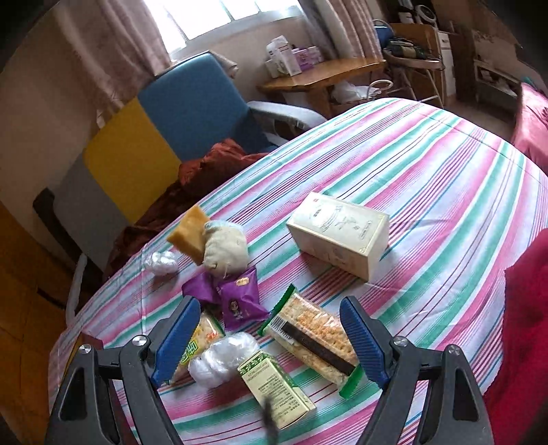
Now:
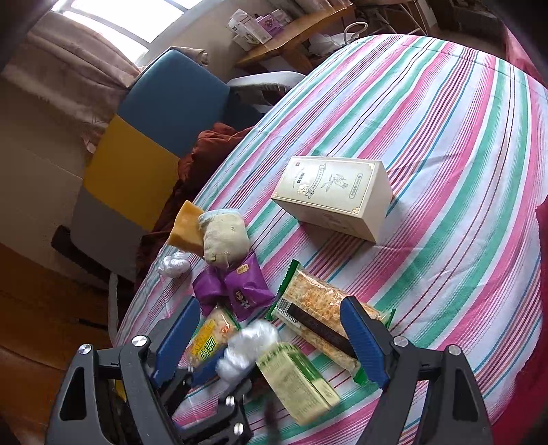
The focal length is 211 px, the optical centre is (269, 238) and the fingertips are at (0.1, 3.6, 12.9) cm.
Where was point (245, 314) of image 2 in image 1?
[234, 324]
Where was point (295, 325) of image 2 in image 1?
[287, 341]
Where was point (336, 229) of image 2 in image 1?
[334, 264]
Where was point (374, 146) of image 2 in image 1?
[379, 200]
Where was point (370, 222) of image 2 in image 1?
[370, 262]
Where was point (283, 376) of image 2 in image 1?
[265, 381]
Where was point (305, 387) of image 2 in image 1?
[288, 392]
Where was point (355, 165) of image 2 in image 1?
[366, 213]
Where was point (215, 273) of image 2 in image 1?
[209, 280]
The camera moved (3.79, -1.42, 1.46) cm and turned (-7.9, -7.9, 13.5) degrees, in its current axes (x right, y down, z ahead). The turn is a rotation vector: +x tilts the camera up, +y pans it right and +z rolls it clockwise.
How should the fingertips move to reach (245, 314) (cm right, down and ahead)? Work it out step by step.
In image 1: (234, 324)
Lens distortion: small
Without the rotation = (234, 324) rotated by (7.9, 7.9, -13.5) degrees = (281, 294)
Shift in x = 281 - 245 = 36 px
Pixels from centre = 281 - 269 = 12 px
Depth = (focal length * move right - pixels from centre * move ahead) / shift = (211 * 3.79 - 12 * 1.46) / 36 = (799.69 - 17.52) / 36 = 782.17 / 36 = 21.7 cm
Right of the camera ≈ -2.6 cm
Down from the camera ≈ 8.2 cm
From the fingertips = (right, down, depth) - fingertips = (-2.6, 8.2, 21.7) - (0.1, 3.6, 12.9) = (-2.7, 4.6, 8.8) cm
Between the fingers? no
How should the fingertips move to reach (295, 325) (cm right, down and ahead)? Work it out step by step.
In image 1: (287, 341)
Lens distortion: too large to triangulate
Estimated depth ≈ 16.5 cm
Right of the camera ≈ 2.1 cm
Down from the camera ≈ 7.2 cm
From the fingertips = (right, down, depth) - fingertips = (2.1, 7.2, 16.5) - (0.1, 3.6, 12.9) = (2.0, 3.6, 3.6) cm
Between the fingers? no
